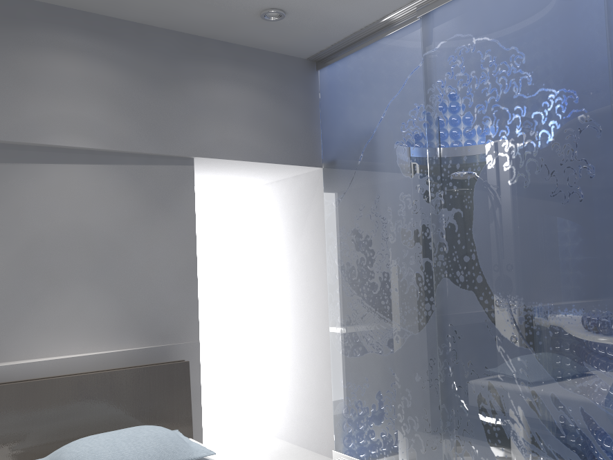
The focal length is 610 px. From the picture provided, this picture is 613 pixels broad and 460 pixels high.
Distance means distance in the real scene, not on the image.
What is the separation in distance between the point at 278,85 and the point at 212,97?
0.51m

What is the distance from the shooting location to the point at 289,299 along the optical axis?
4624 millimetres

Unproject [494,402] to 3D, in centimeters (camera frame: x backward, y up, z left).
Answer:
(-298, -85, -92)

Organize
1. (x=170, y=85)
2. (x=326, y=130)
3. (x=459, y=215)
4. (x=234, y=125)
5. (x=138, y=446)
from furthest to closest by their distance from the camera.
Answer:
(x=326, y=130) > (x=234, y=125) > (x=170, y=85) > (x=459, y=215) > (x=138, y=446)

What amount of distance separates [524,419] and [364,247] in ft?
4.71

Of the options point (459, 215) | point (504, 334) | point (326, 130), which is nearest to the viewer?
point (504, 334)

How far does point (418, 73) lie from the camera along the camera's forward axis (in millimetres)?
3464

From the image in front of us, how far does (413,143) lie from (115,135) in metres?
1.66

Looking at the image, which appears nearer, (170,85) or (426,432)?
(426,432)

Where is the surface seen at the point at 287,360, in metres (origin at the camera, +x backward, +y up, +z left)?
(-4.64, -0.99, 0.14)

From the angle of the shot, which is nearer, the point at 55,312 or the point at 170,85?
the point at 55,312

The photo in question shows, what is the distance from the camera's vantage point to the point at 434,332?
335 cm

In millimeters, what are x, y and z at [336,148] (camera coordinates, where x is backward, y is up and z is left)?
(-4104, 545, -202)

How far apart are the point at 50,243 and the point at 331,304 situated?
71.3 inches

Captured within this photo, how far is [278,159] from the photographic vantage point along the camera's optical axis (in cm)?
406

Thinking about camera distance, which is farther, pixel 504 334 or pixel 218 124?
pixel 218 124

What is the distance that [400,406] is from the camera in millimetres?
3570

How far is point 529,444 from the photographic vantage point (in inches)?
111

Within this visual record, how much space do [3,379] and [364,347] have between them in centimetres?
202

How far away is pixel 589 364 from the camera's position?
2.57 metres

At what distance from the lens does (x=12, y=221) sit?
3.15 metres

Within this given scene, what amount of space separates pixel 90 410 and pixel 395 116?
7.57 feet

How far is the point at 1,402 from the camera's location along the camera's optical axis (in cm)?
285
